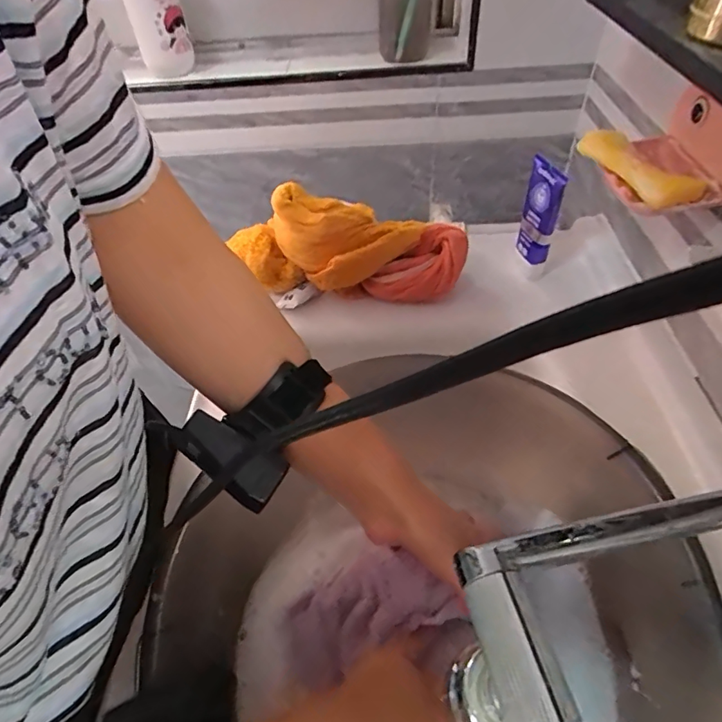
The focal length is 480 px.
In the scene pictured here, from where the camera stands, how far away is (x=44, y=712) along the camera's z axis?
0.828ft

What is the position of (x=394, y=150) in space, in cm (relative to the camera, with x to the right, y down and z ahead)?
(5.5, -34.7, 79.9)

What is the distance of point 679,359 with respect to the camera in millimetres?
489

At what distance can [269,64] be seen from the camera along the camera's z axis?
746mm

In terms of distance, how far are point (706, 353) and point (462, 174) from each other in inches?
20.82

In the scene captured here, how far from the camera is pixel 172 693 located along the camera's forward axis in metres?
0.26

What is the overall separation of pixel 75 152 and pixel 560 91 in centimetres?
78.4

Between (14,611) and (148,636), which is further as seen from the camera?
(148,636)

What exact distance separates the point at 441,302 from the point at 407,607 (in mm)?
349

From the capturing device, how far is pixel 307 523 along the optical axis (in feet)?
1.52

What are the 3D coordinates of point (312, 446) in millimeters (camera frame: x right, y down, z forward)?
(-33, 59, 333)

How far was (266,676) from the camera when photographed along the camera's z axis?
0.38 meters

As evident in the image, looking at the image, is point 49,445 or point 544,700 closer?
point 544,700

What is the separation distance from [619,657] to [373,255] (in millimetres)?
431

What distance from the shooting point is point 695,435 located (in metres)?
0.44

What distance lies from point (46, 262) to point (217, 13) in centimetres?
76.3

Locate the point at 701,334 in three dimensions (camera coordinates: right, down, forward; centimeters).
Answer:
(33.9, -2.6, 48.1)

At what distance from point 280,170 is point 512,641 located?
75.3cm

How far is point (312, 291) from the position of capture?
1.956ft

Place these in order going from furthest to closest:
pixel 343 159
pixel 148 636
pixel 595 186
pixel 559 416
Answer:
pixel 343 159 > pixel 595 186 > pixel 559 416 > pixel 148 636

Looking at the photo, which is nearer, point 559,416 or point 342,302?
point 559,416

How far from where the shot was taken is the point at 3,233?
167 millimetres

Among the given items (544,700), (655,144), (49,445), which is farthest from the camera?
(655,144)
